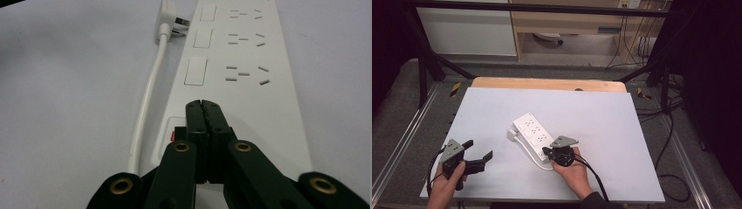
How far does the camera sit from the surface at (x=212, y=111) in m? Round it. 0.09 m
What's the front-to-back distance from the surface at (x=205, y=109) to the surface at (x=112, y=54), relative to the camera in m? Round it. 0.12 m
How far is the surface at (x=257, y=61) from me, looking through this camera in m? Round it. 0.15 m
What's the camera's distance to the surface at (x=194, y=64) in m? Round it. 0.15 m
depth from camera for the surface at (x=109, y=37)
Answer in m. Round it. 0.23 m
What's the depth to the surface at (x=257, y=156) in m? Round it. 0.06 m
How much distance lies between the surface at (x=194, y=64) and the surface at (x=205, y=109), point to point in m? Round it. 0.07 m
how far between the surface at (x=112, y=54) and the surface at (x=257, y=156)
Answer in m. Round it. 0.19 m
